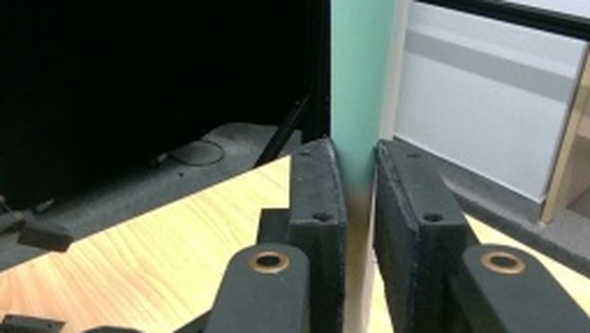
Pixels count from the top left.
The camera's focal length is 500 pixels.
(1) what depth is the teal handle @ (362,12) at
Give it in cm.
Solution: 8.4 centimetres
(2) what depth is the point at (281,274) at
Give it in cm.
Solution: 6.7 centimetres
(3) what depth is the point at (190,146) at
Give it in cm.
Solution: 192.4 centimetres
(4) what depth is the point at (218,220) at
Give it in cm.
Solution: 61.1 centimetres
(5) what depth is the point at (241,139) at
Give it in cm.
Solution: 197.6 centimetres
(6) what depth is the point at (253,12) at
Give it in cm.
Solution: 163.7 centimetres
